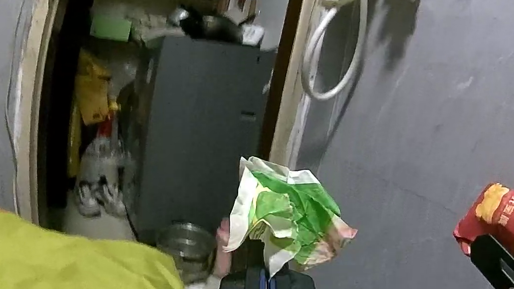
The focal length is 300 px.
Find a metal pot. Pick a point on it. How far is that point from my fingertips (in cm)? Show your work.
Where the fingertips would meet: pixel (261, 249), depth ≈ 13.1 cm
Metal pot: pixel (190, 244), depth ≈ 106.5 cm
Ahead = object depth - fingertip depth = 106.5 - 13.1 = 93.4 cm
Right of the fingertips ≈ -26.0 cm
Down from the fingertips ≈ 23.5 cm
Total distance = sqrt(ahead^2 + right^2 + down^2) = sqrt(93.4^2 + (-26.0)^2 + 23.5^2) = 99.8 cm
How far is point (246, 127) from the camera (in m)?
1.203
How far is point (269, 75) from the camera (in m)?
1.189
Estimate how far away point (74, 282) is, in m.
0.214
